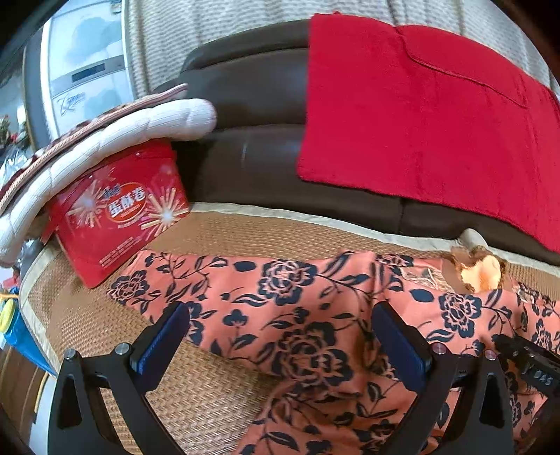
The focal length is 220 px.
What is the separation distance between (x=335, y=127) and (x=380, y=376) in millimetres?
417

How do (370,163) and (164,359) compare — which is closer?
(164,359)

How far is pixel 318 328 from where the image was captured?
0.185 m

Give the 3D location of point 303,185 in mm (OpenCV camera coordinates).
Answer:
(51, -114, 427)

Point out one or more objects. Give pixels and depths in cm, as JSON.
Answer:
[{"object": "woven mat", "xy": [217, 238], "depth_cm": 36.6}]

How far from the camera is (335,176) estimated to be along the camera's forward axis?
15.65 inches

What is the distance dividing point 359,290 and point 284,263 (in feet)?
0.350

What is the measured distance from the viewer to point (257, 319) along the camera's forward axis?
8.49 inches

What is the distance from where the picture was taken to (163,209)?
40.5 centimetres

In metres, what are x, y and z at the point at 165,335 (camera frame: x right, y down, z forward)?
(-0.050, 0.041, 0.078)

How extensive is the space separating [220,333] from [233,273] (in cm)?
9.1

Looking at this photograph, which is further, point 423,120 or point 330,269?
point 423,120

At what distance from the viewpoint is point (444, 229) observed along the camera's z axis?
352mm

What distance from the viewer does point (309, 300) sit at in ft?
0.723

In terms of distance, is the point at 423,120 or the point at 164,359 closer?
the point at 164,359

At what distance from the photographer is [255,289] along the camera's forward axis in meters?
0.249

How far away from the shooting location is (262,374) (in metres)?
0.178

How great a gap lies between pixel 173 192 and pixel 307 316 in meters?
0.386
